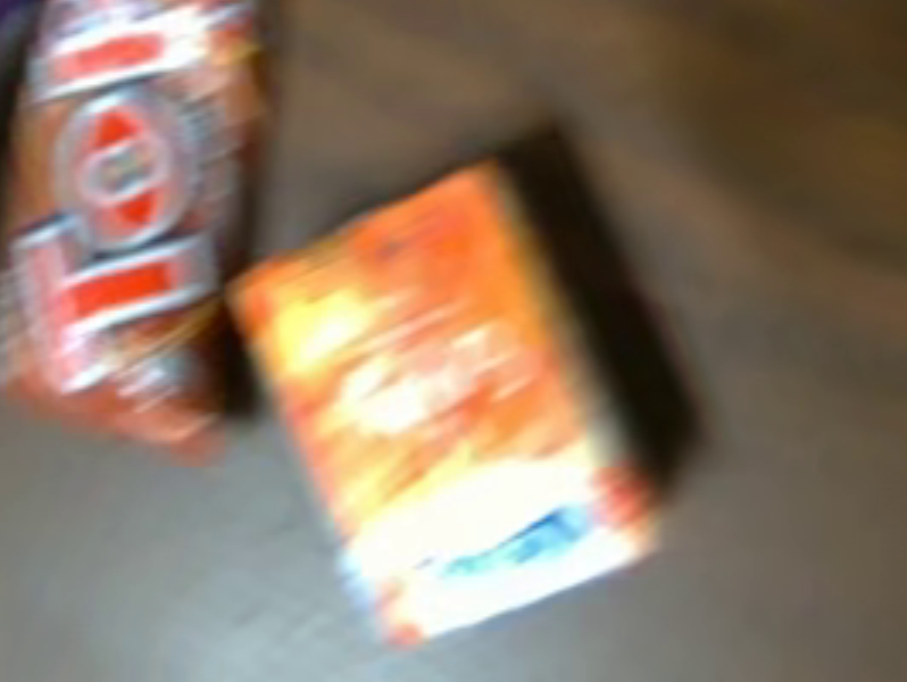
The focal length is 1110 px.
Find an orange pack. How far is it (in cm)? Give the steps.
Location: (410, 329)
Edge pixels: (359, 221), (529, 601)
Size in the image = √((529 − 359)² + (601 − 221)²) = 416 px
Real size ≈ 7.1 cm
Distance from the camera = focal length × real size ÷ size in the image = 1110 × 7.1 ÷ 416 = 18.9 cm
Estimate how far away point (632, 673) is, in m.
0.211
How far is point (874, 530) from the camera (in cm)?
20.1
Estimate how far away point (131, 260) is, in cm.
21.8
